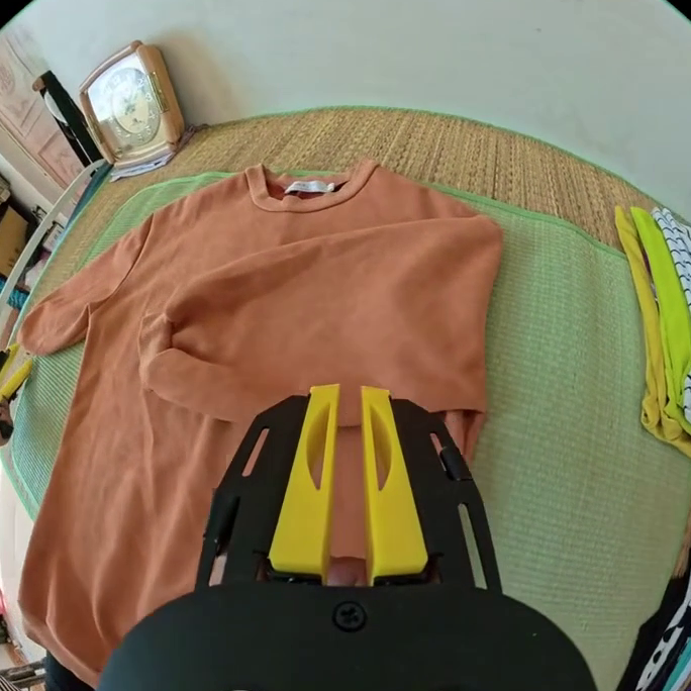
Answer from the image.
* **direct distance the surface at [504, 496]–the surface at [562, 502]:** 65 mm
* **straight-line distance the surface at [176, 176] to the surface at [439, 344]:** 686 mm
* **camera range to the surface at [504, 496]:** 206 mm
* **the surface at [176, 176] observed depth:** 537 mm
